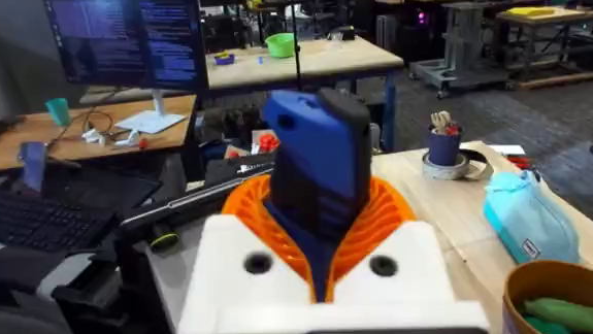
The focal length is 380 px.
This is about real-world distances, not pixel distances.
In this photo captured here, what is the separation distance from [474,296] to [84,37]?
4.950 feet

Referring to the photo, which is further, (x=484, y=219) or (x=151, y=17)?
(x=151, y=17)

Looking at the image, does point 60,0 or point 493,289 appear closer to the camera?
point 493,289

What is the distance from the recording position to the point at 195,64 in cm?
140.2

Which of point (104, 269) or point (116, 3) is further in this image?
point (116, 3)

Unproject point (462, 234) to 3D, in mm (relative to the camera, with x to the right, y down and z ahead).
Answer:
(311, 127, 698)

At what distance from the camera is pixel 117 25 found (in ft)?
4.502

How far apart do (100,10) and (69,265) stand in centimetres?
125.6

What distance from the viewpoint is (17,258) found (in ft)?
1.354

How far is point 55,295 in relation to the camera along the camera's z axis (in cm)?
36.4

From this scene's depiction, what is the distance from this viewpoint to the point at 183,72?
142.4 cm

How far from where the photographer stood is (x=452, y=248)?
666 millimetres

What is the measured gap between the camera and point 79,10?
136.8 centimetres

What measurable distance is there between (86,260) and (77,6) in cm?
130.0

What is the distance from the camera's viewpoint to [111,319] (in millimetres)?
354

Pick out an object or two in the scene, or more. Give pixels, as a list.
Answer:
- screwdriver [320,158]

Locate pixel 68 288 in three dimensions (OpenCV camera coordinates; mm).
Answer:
(-219, 116, 370)

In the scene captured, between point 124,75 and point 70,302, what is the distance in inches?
50.35
